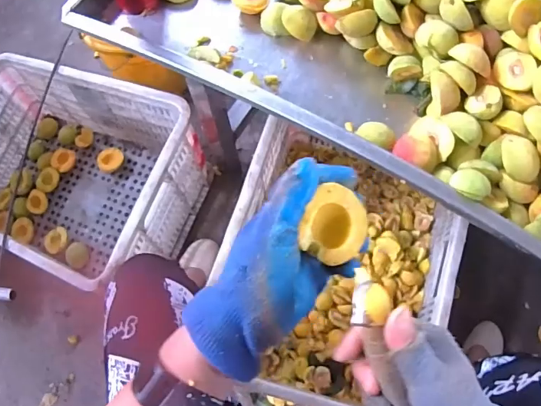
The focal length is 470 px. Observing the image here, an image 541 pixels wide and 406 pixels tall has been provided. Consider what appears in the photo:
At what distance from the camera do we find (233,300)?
29.8 cm

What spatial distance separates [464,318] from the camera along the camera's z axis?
90.8 centimetres

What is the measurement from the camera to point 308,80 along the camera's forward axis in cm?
65.4

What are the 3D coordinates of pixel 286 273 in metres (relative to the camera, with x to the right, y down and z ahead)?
(0.010, 0.045, 0.304)

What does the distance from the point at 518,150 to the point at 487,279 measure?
1.603 feet

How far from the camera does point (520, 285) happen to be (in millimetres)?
899

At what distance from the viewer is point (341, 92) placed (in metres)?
0.644

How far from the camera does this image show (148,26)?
0.711m

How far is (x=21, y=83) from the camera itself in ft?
3.017

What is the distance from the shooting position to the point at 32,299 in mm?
939

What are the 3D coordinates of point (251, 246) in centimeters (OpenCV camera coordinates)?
(-1.2, 2.8, 30.2)

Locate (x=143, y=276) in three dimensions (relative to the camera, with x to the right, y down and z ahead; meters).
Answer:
(-0.141, 0.077, 0.504)

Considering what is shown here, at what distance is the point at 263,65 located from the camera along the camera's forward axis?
0.668 metres
